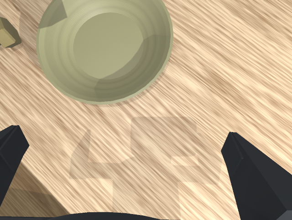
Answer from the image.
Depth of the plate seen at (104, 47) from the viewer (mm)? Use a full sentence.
Seen from the camera, the plate seen at (104, 47) lies at a depth of 231 mm.

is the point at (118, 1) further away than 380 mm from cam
No

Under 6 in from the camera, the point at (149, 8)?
No

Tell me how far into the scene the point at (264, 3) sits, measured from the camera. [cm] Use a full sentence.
The camera sees the point at (264, 3) at a depth of 23.4 cm.

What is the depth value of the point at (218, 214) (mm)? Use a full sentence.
The distance from the camera to the point at (218, 214) is 201 mm.

